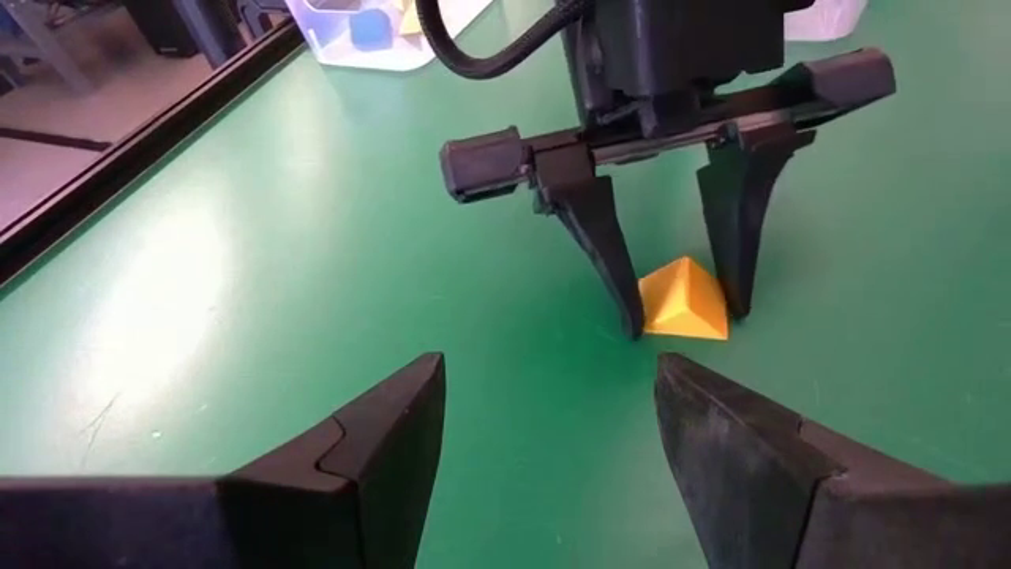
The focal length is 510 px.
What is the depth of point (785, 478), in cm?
6.5
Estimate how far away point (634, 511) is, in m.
0.183
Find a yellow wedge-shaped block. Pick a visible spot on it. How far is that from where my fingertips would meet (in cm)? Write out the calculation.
Where the fingertips would meet: at (557, 379), depth ≈ 11.0 cm
Yellow wedge-shaped block: at (683, 293), depth ≈ 22.0 cm
Ahead = object depth - fingertip depth = 22.0 - 11.0 = 11.0 cm
Right of the fingertips ≈ 6.4 cm
Down from the fingertips ≈ -1.8 cm
Distance = √(ahead² + right² + down²) = √(11.0² + 6.4² + (-1.8)²) = 12.9 cm
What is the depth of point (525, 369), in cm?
22.9
